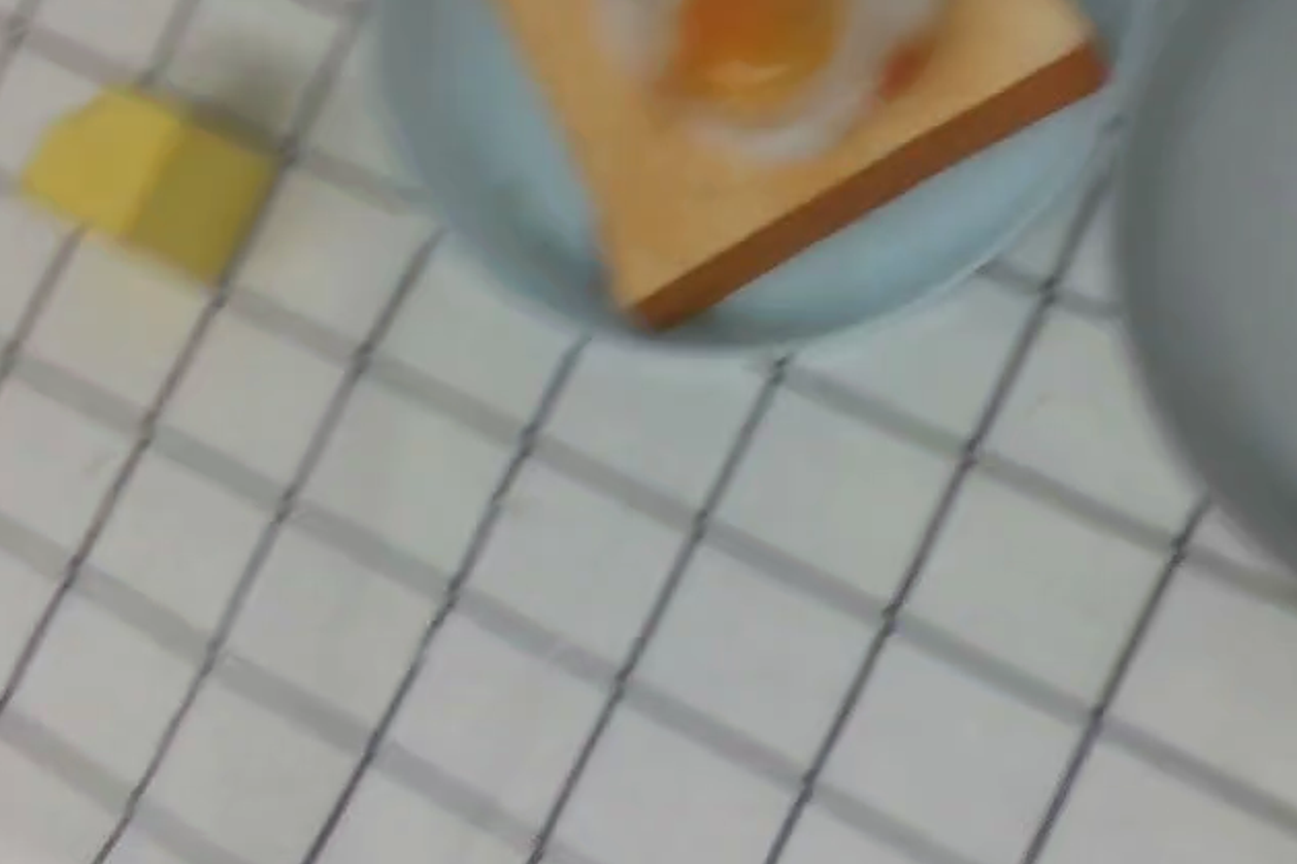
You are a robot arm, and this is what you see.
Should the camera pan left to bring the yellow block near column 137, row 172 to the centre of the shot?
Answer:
Yes.
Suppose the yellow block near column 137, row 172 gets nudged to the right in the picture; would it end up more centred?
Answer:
Yes.
